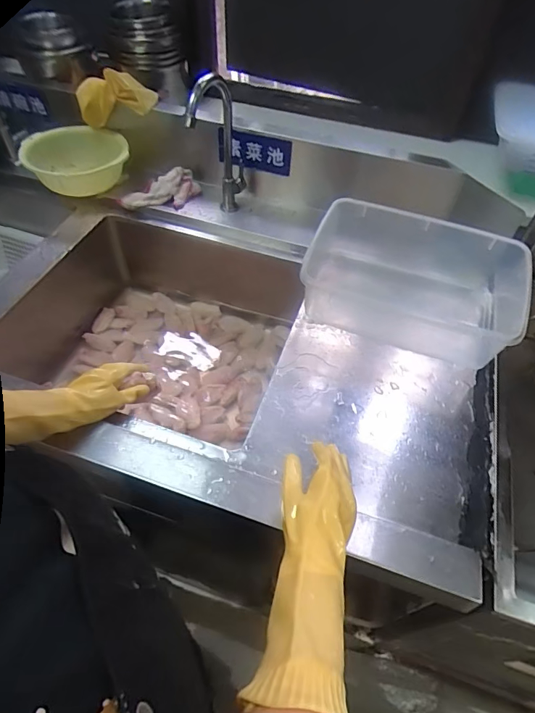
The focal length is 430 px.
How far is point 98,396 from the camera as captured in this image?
2.027ft

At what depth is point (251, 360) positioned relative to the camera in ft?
3.306

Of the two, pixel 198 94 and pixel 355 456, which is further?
pixel 198 94

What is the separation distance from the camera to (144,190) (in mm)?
1001

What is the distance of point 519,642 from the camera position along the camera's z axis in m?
0.645

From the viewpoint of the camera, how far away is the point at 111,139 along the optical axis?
998 mm

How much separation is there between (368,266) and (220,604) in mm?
999

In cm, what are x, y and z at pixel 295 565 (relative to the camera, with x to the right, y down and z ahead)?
(2.7, 20.3, 41.9)

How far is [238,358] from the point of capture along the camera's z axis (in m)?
0.980

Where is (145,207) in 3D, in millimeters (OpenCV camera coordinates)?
(-275, -335, 973)

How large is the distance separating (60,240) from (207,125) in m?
0.405

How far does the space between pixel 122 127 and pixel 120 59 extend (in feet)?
0.687

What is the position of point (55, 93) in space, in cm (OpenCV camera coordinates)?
(-58.4, -72.6, 119.1)

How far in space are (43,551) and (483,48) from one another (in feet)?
4.167

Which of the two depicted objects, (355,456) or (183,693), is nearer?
(183,693)

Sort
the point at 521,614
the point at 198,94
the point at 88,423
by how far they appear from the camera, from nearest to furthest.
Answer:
the point at 521,614 < the point at 88,423 < the point at 198,94

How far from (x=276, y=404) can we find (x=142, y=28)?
3.211 feet

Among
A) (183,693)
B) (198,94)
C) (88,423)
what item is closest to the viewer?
(183,693)

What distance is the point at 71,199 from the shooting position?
0.999m

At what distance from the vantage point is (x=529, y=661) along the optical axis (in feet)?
2.158

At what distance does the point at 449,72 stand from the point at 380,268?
0.588 metres

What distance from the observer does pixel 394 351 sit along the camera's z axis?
30.94 inches
